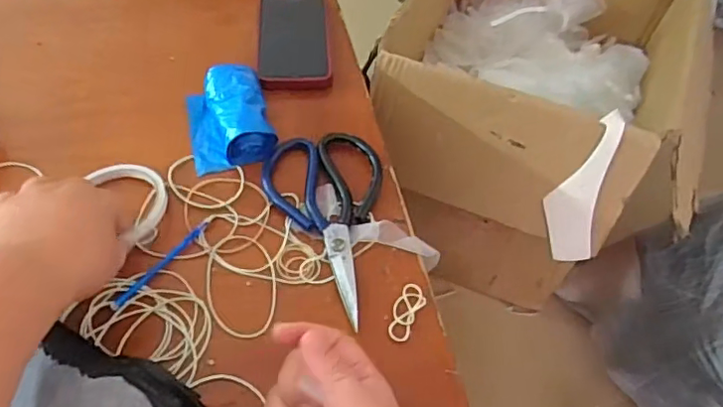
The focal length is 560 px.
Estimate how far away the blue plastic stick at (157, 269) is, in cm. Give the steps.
Endpoints: (112, 308), (208, 223)
Physical span ≈ 10.3 cm
Span in the image = √((208 - 112)² + (308 - 223)²) = 128 px
Depth = focal length × physical span / span in the image = 560 × 10.3 / 128 = 45.1 cm
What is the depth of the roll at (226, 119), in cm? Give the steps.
Endpoints: (215, 64), (240, 165)
Physical span ≈ 9.9 cm
Span in the image = √((240 - 215)² + (165 - 64)²) = 104 px
Depth = focal length × physical span / span in the image = 560 × 9.9 / 104 = 53.3 cm
